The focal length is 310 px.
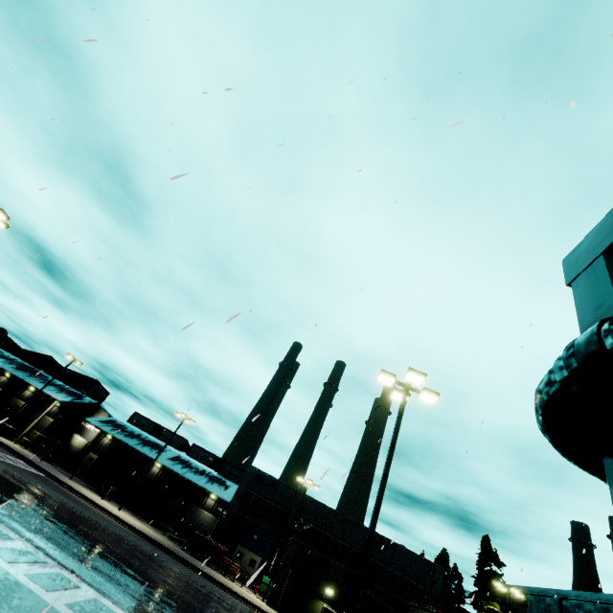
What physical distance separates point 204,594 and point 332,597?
1439 cm

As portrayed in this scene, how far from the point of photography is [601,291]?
6.12 metres

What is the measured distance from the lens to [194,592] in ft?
55.7

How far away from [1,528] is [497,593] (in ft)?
128

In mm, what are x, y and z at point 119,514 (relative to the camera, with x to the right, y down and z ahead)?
(-16218, 18044, 26547)

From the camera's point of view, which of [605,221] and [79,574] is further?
[79,574]

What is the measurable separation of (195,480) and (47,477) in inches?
697

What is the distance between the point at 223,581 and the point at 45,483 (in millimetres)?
15531

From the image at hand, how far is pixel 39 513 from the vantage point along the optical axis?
46.7 ft

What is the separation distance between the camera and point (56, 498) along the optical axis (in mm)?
19812

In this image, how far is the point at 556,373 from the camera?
15.4 ft

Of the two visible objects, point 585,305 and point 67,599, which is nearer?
point 585,305

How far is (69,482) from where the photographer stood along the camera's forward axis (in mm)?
28203

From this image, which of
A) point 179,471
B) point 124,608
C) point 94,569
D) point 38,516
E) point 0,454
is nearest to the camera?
point 124,608

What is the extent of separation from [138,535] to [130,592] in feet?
53.2

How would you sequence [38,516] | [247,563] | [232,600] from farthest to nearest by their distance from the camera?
[247,563]
[232,600]
[38,516]

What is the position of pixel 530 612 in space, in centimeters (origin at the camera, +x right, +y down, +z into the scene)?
(3297, 4512, 4519)

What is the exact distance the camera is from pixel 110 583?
10961mm

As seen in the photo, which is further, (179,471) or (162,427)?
(162,427)

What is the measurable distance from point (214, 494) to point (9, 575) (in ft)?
115

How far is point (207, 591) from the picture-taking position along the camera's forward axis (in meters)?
19.1

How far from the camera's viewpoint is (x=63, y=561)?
34.2 ft

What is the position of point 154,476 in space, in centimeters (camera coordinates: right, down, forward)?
(-2187, 2449, 4416)
